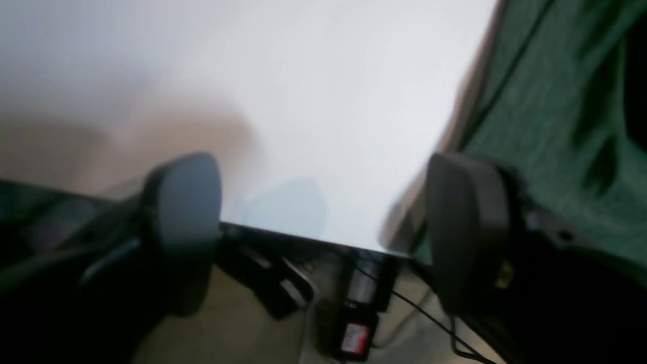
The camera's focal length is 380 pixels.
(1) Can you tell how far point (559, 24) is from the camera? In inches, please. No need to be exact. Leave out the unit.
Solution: 7
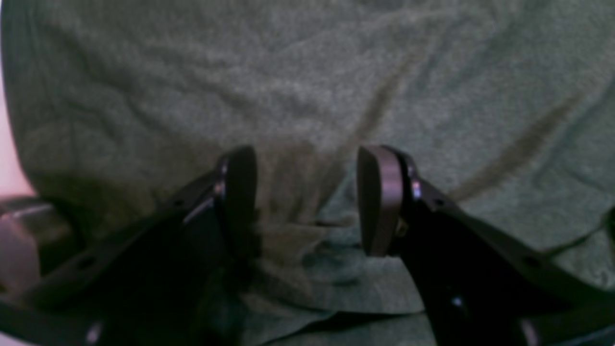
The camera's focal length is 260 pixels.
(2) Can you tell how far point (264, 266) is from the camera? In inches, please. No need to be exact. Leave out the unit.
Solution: 5
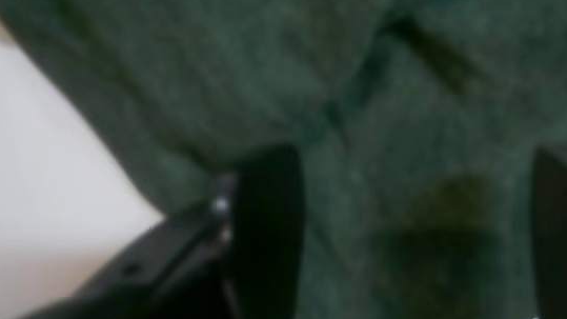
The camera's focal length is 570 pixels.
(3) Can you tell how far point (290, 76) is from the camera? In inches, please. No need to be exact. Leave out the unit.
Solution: 5
